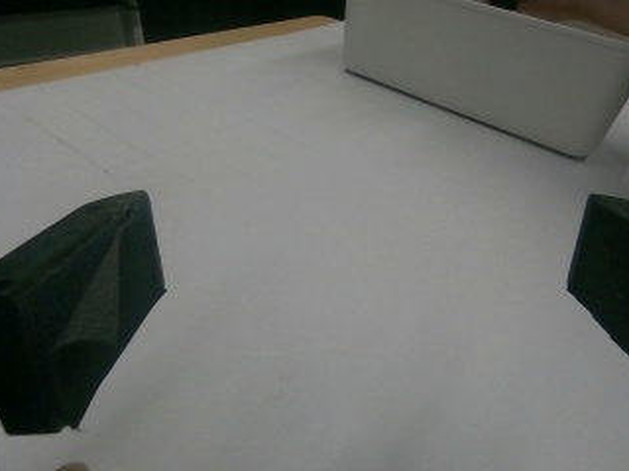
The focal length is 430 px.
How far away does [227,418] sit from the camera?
0.676 ft

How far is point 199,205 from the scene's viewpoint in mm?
322

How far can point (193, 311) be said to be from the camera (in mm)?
252

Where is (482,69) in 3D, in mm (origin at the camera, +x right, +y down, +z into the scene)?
(179, -176, 439)

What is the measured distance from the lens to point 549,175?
403mm

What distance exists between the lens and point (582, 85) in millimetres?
388

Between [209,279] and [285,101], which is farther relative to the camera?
[285,101]

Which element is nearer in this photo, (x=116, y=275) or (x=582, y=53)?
(x=116, y=275)

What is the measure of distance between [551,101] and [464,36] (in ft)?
0.37

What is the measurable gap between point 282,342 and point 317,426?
0.05 metres

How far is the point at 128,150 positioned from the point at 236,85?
0.18m

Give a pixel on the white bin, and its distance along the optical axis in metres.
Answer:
[500, 81], 0.434 metres

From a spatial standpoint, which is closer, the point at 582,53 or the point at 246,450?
the point at 246,450

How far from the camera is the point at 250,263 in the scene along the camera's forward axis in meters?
0.28

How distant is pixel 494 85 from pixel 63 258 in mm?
465

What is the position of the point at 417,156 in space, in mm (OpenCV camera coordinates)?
(101, -78, 409)

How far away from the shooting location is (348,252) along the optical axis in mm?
298

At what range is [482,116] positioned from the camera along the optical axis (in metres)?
0.47
